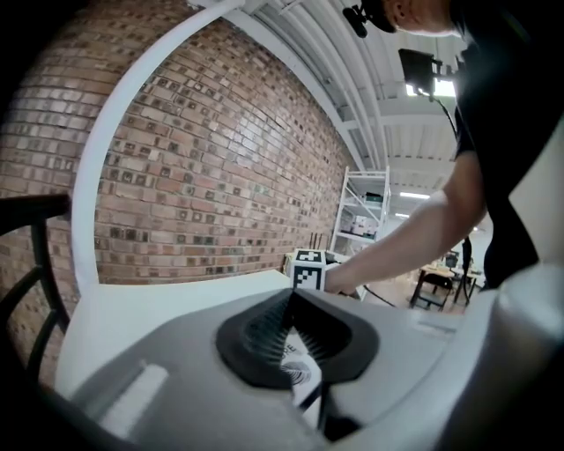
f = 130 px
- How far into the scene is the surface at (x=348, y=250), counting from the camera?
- About 254.5 centimetres from the camera.
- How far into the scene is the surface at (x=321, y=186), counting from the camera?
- About 140.2 centimetres from the camera.
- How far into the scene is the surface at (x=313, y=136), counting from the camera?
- About 116.4 centimetres from the camera.
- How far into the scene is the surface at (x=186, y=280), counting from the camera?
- About 59.2 centimetres from the camera.
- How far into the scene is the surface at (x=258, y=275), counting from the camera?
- About 62.2 centimetres from the camera.
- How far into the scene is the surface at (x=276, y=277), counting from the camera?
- About 63.6 centimetres from the camera.
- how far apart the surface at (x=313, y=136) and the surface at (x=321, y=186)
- Just about 53.1 centimetres.
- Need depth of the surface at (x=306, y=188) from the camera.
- Its depth is about 121.2 centimetres.
